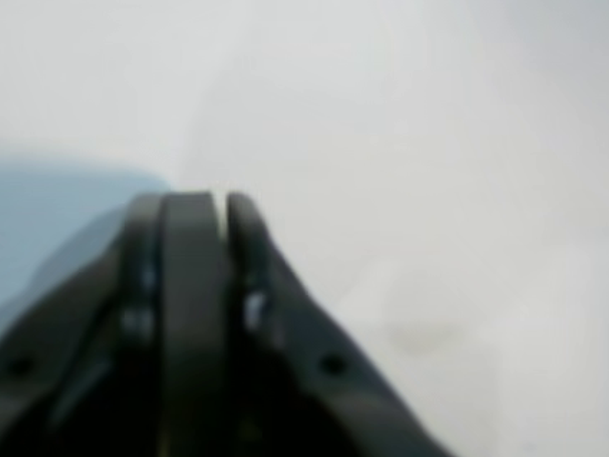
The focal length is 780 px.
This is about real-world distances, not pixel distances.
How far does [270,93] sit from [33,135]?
40 mm

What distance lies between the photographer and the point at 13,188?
12.7 centimetres

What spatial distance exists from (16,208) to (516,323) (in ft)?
0.298

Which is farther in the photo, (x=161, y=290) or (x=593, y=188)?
(x=593, y=188)

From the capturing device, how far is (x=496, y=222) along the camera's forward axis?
144 millimetres

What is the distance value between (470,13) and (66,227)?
0.077 m

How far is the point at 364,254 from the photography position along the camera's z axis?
0.141 meters

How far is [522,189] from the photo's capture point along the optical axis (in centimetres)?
14.4

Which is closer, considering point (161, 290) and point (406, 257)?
point (161, 290)

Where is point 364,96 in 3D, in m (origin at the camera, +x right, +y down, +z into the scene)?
(0.009, -0.022, 0.138)

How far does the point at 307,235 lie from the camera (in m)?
0.138

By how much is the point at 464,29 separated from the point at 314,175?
0.034 m

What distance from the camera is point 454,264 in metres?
0.144

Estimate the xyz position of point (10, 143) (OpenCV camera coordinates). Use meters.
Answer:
(-0.049, -0.014, 0.126)

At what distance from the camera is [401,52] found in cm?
13.8

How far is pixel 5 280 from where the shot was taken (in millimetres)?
128

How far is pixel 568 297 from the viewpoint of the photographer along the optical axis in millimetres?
148

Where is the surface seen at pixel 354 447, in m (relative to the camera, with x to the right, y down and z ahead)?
(0.005, 0.021, 0.074)

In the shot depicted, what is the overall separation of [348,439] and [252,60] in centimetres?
7.7
